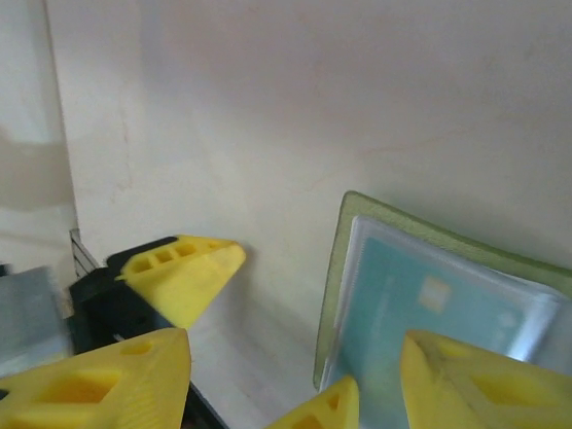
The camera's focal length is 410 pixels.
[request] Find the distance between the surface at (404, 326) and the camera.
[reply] roughly 14.0 centimeters
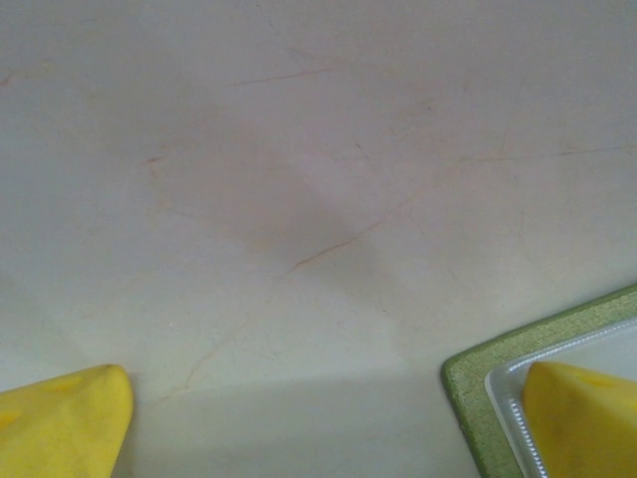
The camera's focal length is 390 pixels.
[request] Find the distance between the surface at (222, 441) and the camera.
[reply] roughly 9.8 centimeters
